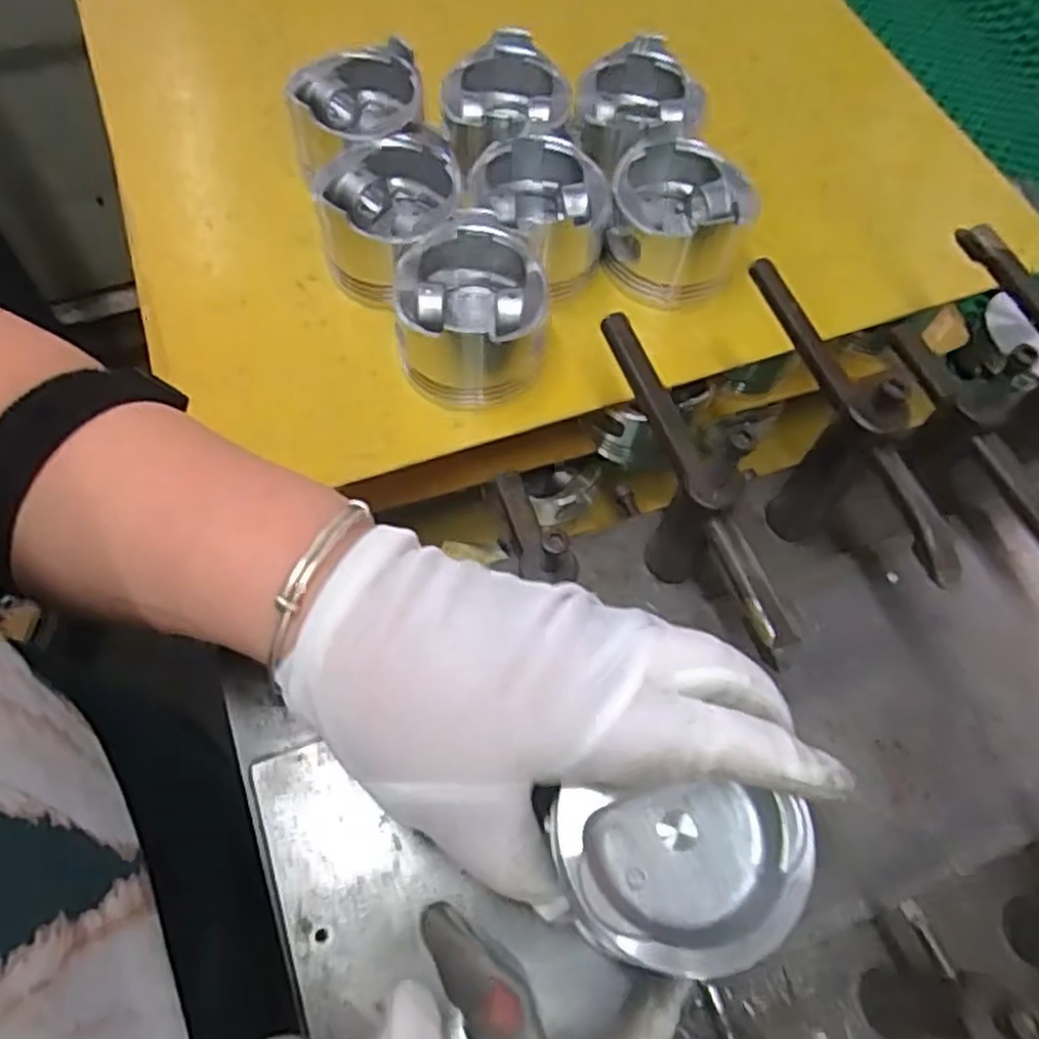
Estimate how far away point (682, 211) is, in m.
0.380
